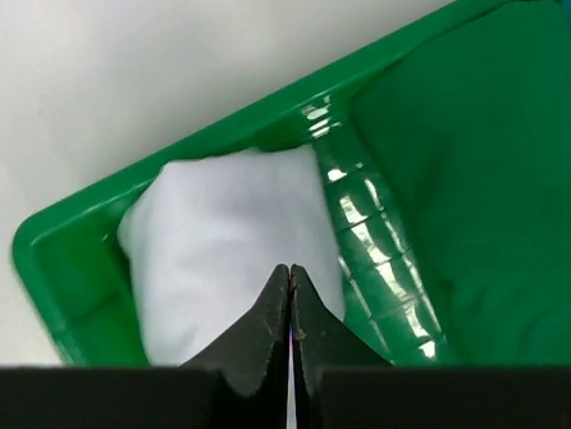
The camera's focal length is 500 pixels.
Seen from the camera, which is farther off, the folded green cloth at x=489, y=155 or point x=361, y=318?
Given the folded green cloth at x=489, y=155 and point x=361, y=318, the farther one from the lens is point x=361, y=318.

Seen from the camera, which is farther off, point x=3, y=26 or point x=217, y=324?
Given point x=3, y=26 and point x=217, y=324, the farther one from the lens is point x=3, y=26.

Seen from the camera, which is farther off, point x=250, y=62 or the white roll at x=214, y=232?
Given point x=250, y=62 and the white roll at x=214, y=232, the farther one from the lens is point x=250, y=62.

